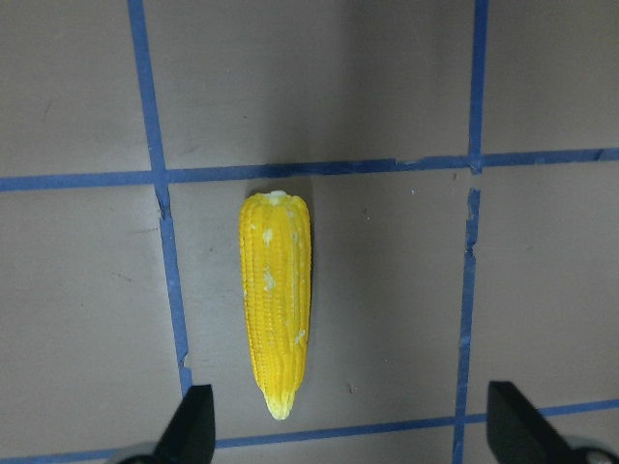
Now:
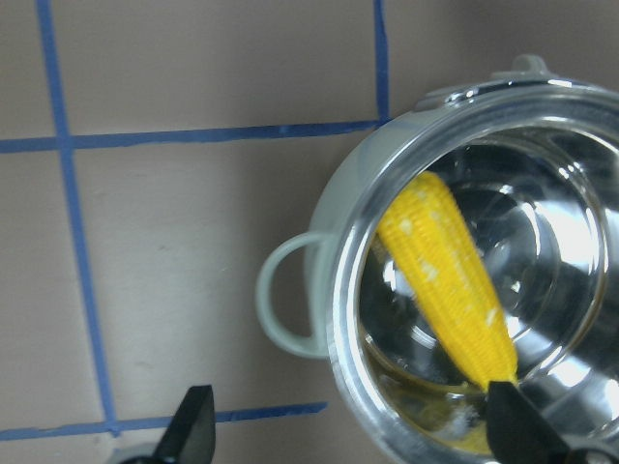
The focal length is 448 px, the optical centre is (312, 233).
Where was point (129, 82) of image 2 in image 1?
out of view
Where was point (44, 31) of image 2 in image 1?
out of view
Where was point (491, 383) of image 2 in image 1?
on the gripper
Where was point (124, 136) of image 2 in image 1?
out of view
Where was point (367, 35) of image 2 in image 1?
out of view
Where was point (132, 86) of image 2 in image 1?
out of view
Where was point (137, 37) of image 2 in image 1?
out of view
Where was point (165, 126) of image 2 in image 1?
out of view
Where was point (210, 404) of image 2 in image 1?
on the gripper
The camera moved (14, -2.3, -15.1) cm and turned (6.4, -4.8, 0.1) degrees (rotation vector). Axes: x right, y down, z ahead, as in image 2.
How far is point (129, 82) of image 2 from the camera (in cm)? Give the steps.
Same point in image 1: out of view, so can't triangulate
Depth by eye ~ 36.1 cm
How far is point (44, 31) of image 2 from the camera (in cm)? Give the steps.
Same point in image 1: out of view, so can't triangulate
Depth by eye ~ 35.0 cm
